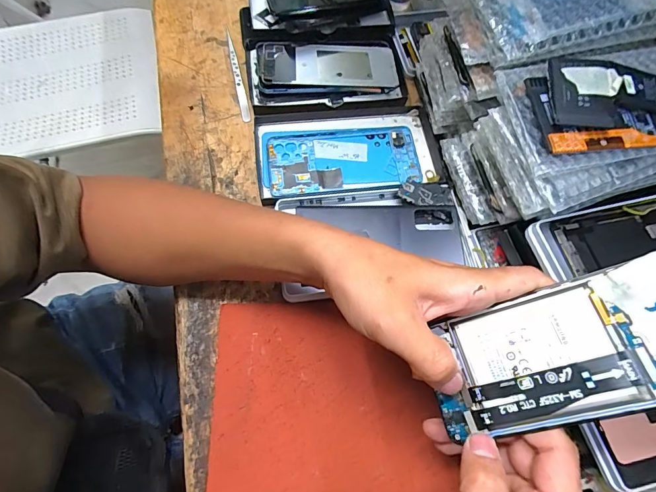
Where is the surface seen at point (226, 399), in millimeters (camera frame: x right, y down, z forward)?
(-82, 123, 310)

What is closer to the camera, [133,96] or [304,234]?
[304,234]

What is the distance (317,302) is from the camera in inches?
13.56

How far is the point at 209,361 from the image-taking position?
1.062ft

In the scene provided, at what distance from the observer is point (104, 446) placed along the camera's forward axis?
0.36m

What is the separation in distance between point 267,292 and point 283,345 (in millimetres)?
51

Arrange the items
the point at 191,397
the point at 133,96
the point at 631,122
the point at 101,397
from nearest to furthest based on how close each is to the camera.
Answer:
the point at 631,122
the point at 191,397
the point at 101,397
the point at 133,96

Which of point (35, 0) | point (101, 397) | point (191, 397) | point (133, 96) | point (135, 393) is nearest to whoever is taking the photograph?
point (191, 397)

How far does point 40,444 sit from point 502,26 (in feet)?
1.58

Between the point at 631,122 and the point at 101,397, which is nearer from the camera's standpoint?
the point at 631,122

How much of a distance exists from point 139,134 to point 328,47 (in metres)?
0.45

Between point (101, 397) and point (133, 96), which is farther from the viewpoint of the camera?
point (133, 96)

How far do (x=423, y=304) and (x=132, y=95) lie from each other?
0.76 metres

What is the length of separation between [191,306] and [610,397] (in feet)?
0.99

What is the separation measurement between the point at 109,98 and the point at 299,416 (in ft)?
2.41

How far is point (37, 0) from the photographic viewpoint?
1226 millimetres

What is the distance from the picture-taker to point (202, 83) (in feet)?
1.41

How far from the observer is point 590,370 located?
206 mm

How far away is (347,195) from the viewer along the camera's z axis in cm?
38.2

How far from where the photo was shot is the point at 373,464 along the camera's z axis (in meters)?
0.30

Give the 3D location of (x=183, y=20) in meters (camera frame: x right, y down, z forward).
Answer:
(-0.178, -0.278, 0.455)

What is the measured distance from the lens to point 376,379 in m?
0.33

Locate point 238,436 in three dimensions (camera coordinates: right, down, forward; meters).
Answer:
(-0.070, 0.147, 0.301)
